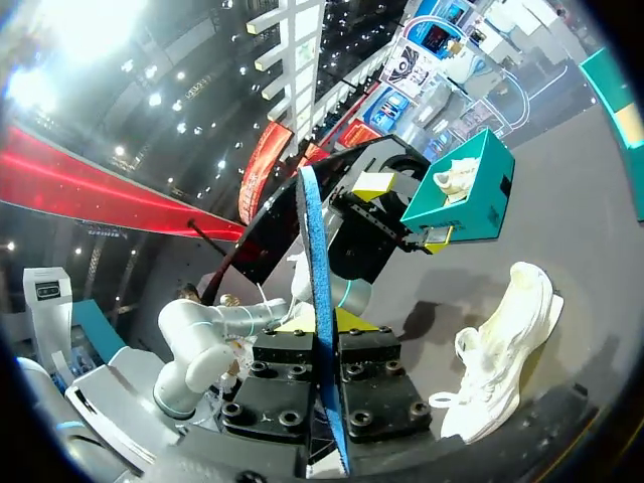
What distance separates the spot at (442, 319) from the camera?
a) 0.4m
b) 1.6m
c) 0.8m
a
How much distance separates the camera from the spot at (341, 78)?
a) 13.1m
b) 8.9m
c) 4.2m
d) 6.1m
d
Which of the two, the spot at (199, 180) or the spot at (282, 237), is further from the camera?
a) the spot at (199, 180)
b) the spot at (282, 237)
a
how far away is the spot at (261, 236) from the camera in this shot
a) 2.7m
b) 1.7m
a
what is distance between the spot at (285, 72) and the spot at (199, 180)
a) 8.8m
b) 2.8m
c) 4.1m
d) 6.0m
c
How far back from the lens is the spot at (385, 55)?
a) 5.8m
b) 2.7m
a
What distance separates the spot at (385, 55) from the spot at (282, 237)?
a) 4.1m
b) 7.9m
b
